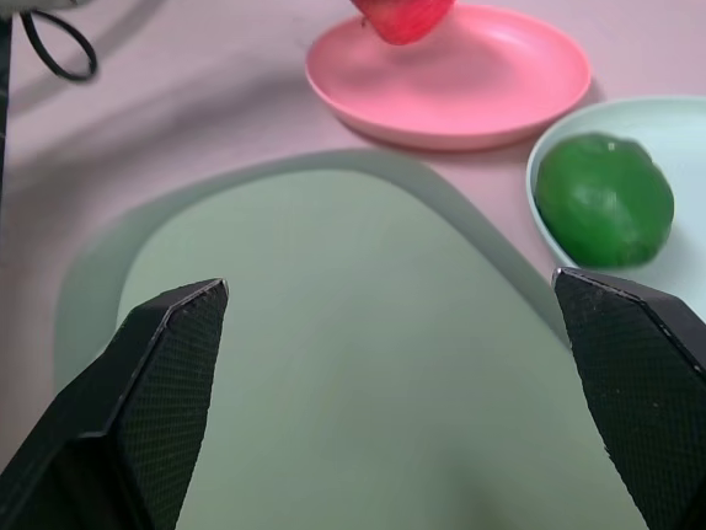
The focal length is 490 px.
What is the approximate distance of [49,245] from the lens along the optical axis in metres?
0.26

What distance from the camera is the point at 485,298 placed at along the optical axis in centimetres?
21.6

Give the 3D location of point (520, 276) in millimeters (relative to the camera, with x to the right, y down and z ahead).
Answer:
(77, 5, 224)

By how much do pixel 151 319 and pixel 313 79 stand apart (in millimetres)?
293

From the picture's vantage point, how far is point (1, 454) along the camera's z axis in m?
0.18

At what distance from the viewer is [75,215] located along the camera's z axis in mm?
274

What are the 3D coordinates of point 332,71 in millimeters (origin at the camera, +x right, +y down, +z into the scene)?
(-15, -143, 358)

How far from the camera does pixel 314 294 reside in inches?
8.71

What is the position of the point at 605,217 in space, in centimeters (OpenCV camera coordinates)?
(10.5, -2.0, 20.2)

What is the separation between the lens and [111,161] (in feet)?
1.01

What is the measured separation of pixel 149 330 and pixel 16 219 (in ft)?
0.88

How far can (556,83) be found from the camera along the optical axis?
1.079 feet

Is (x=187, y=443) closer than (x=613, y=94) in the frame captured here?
Yes

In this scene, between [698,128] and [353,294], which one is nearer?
[353,294]

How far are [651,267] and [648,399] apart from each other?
18.0 cm

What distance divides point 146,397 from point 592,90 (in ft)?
1.19

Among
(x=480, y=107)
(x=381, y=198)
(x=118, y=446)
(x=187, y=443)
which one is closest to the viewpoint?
(x=118, y=446)

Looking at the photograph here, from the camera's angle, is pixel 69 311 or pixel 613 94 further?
pixel 613 94

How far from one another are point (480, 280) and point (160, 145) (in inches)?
8.84

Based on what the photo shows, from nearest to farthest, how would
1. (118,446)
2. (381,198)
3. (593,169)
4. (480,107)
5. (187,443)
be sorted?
(118,446) < (187,443) < (593,169) < (381,198) < (480,107)

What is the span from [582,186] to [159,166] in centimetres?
24.0

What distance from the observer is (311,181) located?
0.28 m

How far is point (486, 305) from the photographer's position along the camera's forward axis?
0.21 meters
